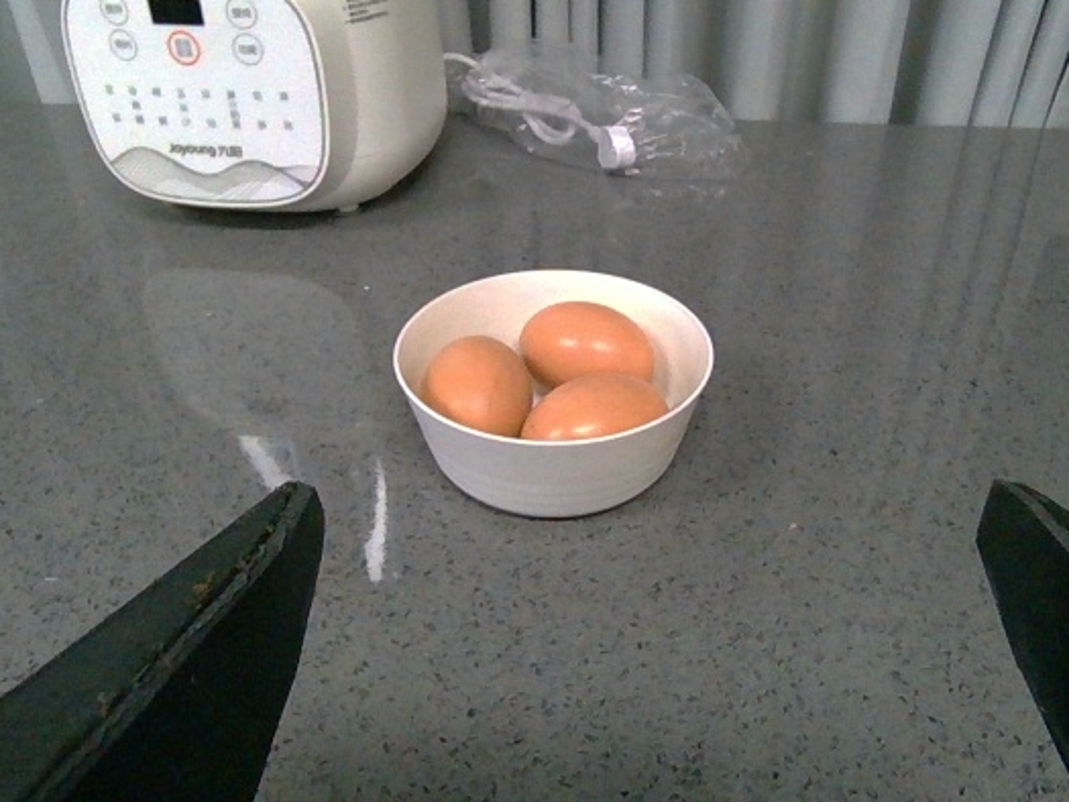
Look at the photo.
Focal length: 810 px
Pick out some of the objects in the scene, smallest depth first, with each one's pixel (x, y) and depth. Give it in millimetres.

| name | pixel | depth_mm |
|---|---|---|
| white bowl | [528, 479] | 271 |
| brown egg | [607, 404] | 279 |
| brown egg | [479, 383] | 292 |
| brown egg | [560, 342] | 325 |
| white power cord | [552, 119] | 654 |
| clear plastic bag | [552, 100] | 655 |

